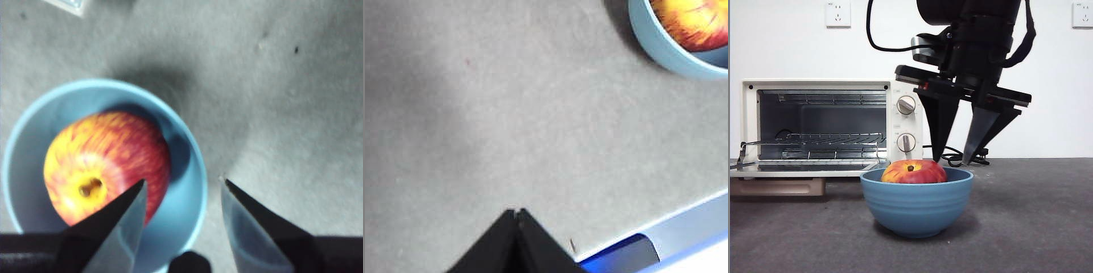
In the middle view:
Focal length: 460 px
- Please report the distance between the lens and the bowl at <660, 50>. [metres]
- Its depth is about 0.309 meters.
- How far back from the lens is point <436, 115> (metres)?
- 0.292 meters, roughly.
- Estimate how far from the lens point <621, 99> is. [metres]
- Approximately 0.336 meters.
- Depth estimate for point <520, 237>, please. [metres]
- The depth is 0.110 meters.
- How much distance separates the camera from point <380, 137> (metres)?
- That's 0.278 meters.
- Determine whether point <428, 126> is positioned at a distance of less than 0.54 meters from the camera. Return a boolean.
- true
